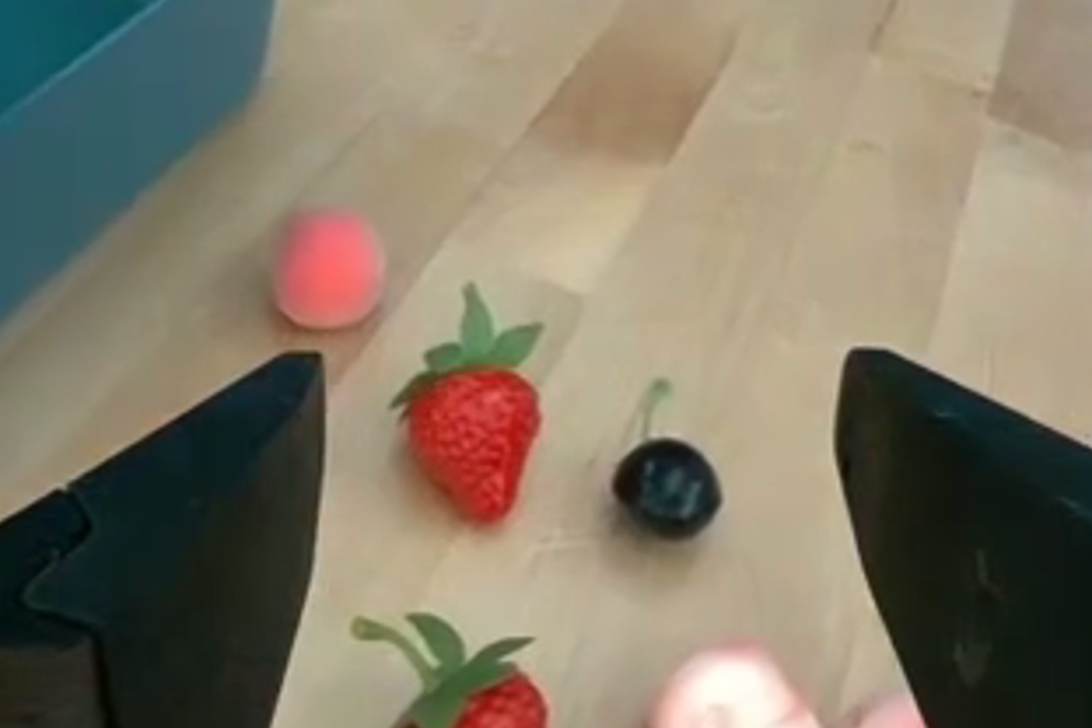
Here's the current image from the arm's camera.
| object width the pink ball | 29 millimeters. |
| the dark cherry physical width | 22 millimeters. |
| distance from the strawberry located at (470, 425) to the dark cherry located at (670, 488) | 49 millimeters. |
